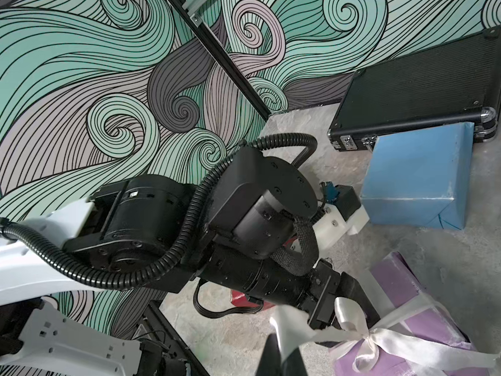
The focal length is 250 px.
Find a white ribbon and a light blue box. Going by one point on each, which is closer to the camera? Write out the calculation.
White ribbon: at (430, 357), depth ≈ 22.6 cm
Light blue box: at (416, 183), depth ≈ 36.4 cm
Depths: 22.6 < 36.4
Answer: white ribbon
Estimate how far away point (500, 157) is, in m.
0.394
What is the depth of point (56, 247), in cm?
17.1
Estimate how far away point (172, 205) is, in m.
0.194
